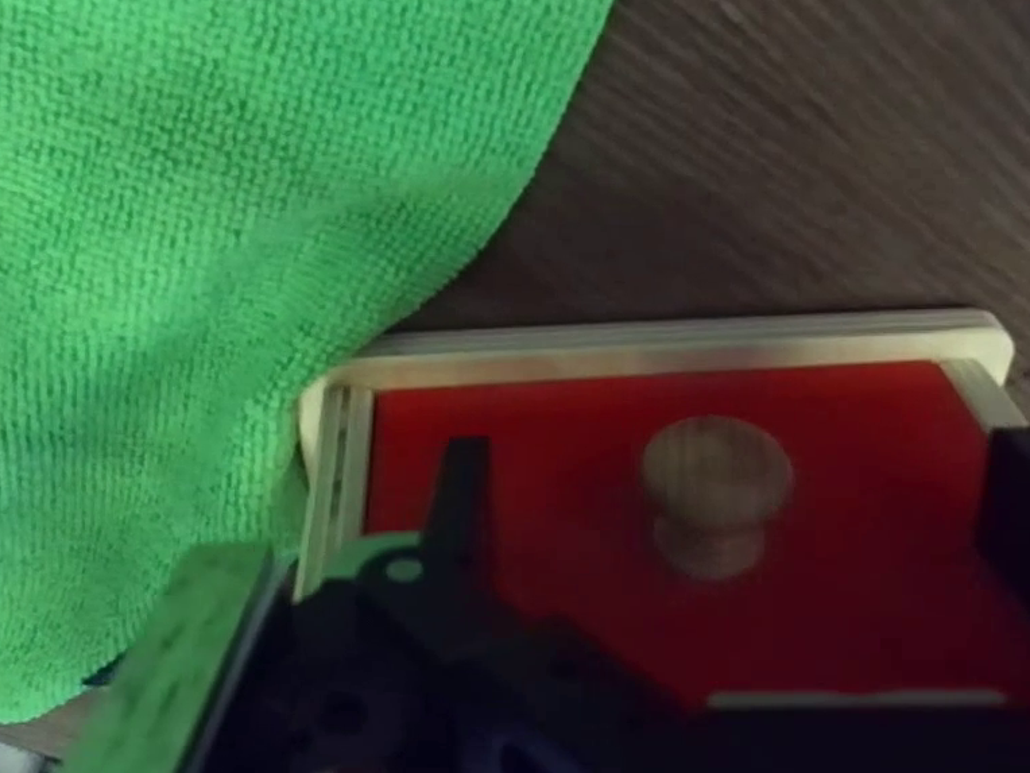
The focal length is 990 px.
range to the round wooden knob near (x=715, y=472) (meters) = 0.160
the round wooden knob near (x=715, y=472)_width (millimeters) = 23
